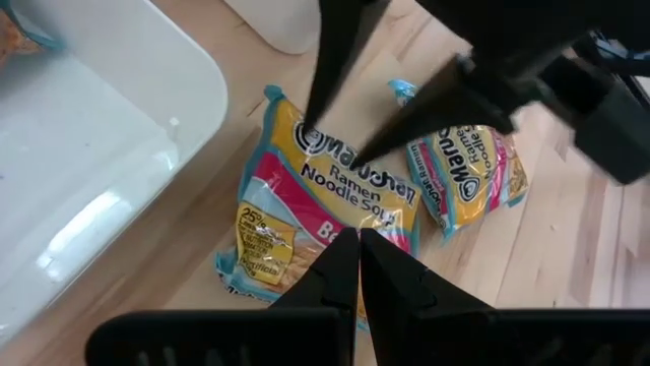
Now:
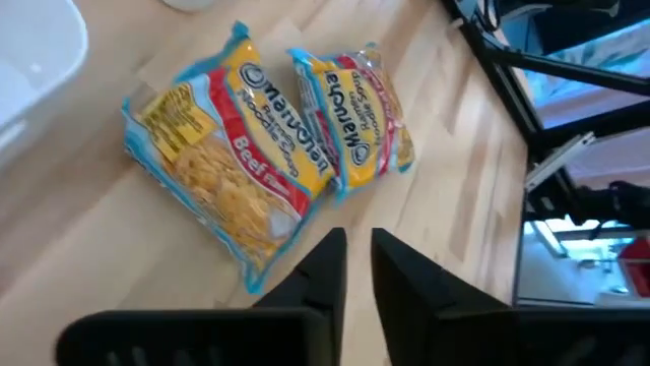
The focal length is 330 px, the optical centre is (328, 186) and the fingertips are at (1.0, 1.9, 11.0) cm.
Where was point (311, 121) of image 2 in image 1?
[413, 155]
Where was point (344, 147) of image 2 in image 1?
[451, 182]
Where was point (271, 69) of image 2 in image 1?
[371, 107]
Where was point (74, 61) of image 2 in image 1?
[219, 116]
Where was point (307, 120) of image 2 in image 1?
[409, 154]
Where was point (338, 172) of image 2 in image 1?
[445, 209]
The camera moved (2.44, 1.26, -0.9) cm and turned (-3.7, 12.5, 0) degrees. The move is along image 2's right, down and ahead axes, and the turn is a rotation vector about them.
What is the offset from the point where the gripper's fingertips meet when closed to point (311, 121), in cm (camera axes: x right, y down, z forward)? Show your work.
Same point in image 1: (413, 155)
Lens distortion: small
With the camera's turn undone = (413, 155) rotated by (3.7, -12.5, 0) degrees = (340, 135)
Shift in x = 340 − 311 = 29 px
Pixels from centre = 340 − 328 = 12 px
Depth = (focal length × move right − pixels from centre × move ahead) ÷ shift = (330 × 2.44 − 12 × (-0.9)) ÷ 29 = (805.2 − (-10.8)) ÷ 29 = 816 ÷ 29 = 28.1 cm
Right of the camera = (x − centre x) × depth ÷ focal length = (311 − 328) × 28.1 ÷ 330 = -1.4 cm
Down from the camera = (y − centre y) × depth ÷ focal length = (121 − 186) × 28.1 ÷ 330 = -5.5 cm
From the fingertips = (right, down, depth) − fingertips = (-1.4, -5.5, 28.1) − (1.0, 1.9, 11.0) = (-2.4, -7.4, 17.1) cm
Would the fingertips close on that exact spot? no
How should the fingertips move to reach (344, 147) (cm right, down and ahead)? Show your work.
Same point in image 1: (451, 182)
Lens distortion: small
With the camera's turn undone = (451, 182) rotated by (3.7, -12.5, 0) degrees = (374, 161)
Shift in x = 374 − 344 = 30 px
Pixels from centre = 374 − 328 = 46 px
Depth = (focal length × move right − pixels from centre × move ahead) ÷ shift = (330 × 2.44 − 46 × (-0.9)) ÷ 30 = (805.2 − (-41.4)) ÷ 30 = 846.6 ÷ 30 = 28.2 cm
Right of the camera = (x − centre x) × depth ÷ focal length = (344 − 328) × 28.2 ÷ 330 = 1.4 cm
Down from the camera = (y − centre y) × depth ÷ focal length = (147 − 186) × 28.2 ÷ 330 = -3.3 cm
From the fingertips = (right, down, depth) − fingertips = (1.4, -3.3, 28.2) − (1.0, 1.9, 11.0) = (0.4, -5.2, 17.2) cm
Would the fingertips close on that exact spot? no
